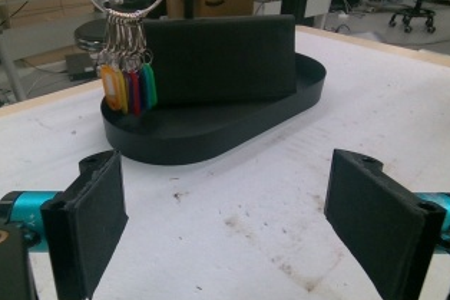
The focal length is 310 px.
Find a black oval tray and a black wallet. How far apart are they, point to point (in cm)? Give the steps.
Black oval tray: pixel (149, 141), depth ≈ 27.1 cm
Black wallet: pixel (224, 56), depth ≈ 36.5 cm
Gap across the image ≈ 13.0 cm
Depth gap = 36.5 - 27.1 = 9.4 cm
Straight-line distance = √(gap across the image² + depth gap²) = √(13.0² + 9.4²) = 16.0 cm
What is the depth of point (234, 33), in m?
0.361
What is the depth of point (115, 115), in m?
0.345
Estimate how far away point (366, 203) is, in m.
0.086
